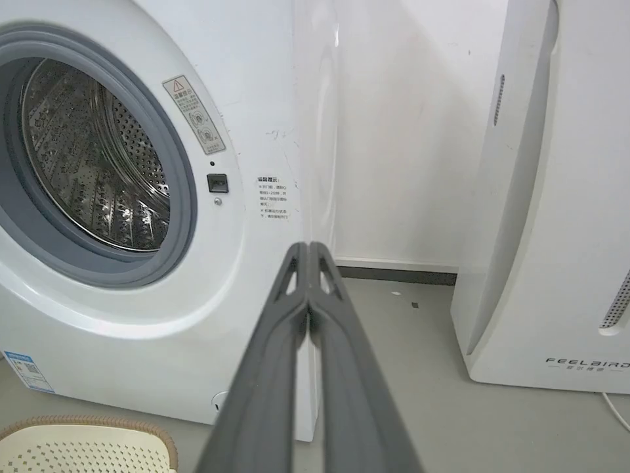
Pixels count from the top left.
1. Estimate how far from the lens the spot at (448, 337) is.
About 79.2 centimeters
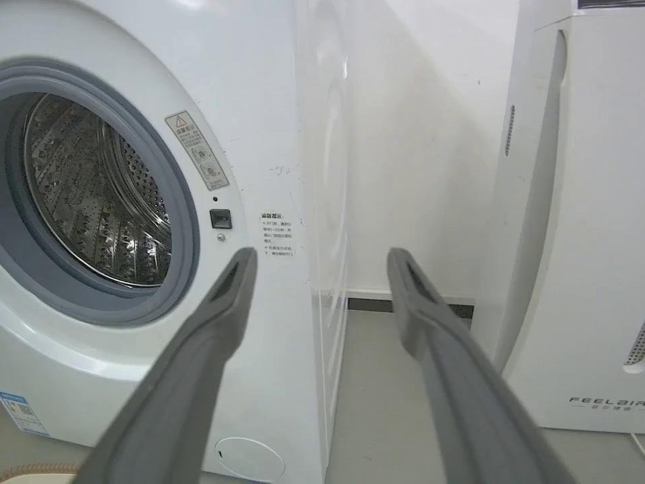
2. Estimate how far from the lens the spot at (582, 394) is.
About 56.0 centimeters
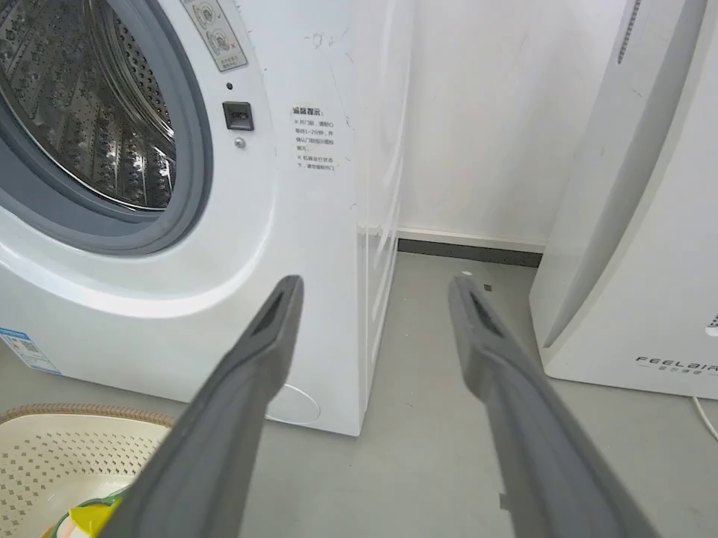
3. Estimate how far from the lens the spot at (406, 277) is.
About 89.7 centimeters
